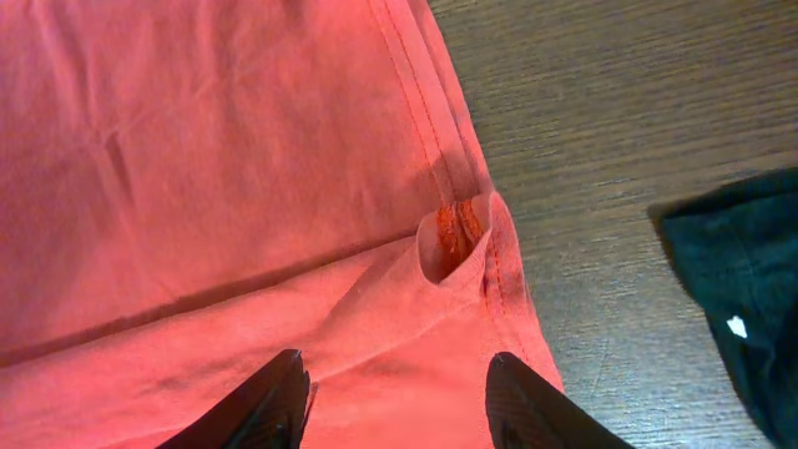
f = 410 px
Q: fingertip offset to the cloth at (256, 212) in gripper frame?
Left by 2.5 inches, up by 0.0 inches, forward by 3.7 inches.

